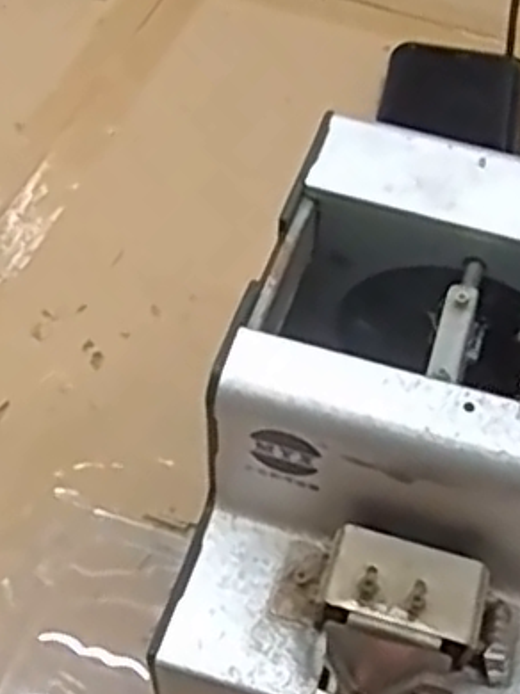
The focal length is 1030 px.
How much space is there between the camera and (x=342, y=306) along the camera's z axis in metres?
0.37

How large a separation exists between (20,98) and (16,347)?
16.3cm

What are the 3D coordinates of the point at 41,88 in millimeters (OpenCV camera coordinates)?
(-117, -141, 562)

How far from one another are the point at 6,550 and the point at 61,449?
4.8cm

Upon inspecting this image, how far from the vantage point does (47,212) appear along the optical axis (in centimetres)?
51.2

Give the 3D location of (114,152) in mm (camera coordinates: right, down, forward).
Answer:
(-75, -101, 537)

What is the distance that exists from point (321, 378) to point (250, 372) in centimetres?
2.0

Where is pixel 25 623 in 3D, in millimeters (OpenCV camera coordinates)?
(-86, 103, 392)

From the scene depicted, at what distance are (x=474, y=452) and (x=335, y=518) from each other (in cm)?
5.5

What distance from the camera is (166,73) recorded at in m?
0.57

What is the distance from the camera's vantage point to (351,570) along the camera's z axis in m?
0.30

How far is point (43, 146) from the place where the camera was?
0.54 meters

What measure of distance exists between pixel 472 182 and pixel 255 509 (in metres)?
0.13

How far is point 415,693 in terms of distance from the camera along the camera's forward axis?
29.3cm

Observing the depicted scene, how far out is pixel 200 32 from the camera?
591 mm

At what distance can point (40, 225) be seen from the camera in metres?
0.51

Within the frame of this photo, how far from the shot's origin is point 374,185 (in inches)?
12.95
